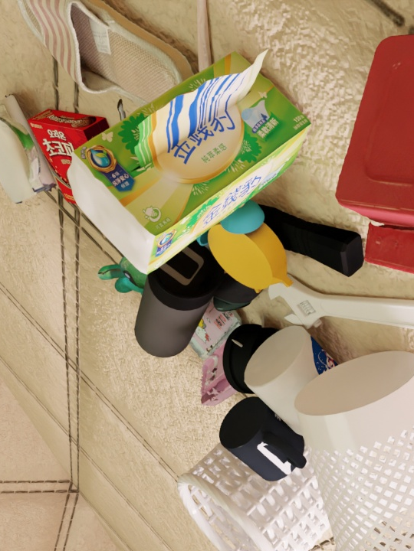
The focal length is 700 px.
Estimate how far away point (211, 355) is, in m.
0.97
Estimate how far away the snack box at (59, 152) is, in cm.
97.3
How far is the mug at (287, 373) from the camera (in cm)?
82.3
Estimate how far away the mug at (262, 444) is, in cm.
82.5
